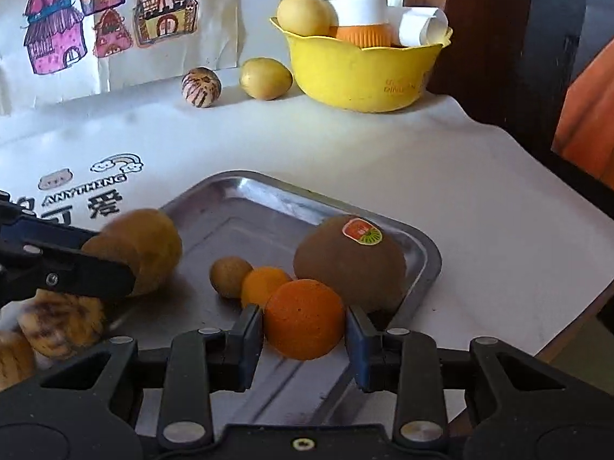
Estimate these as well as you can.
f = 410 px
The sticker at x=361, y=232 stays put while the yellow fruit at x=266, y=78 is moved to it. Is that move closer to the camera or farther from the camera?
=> Closer.
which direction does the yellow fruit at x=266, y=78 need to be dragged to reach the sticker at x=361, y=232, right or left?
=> Right.
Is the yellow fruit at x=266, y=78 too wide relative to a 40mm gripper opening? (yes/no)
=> Yes.
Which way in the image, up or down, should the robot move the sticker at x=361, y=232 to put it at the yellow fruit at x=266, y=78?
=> Up.
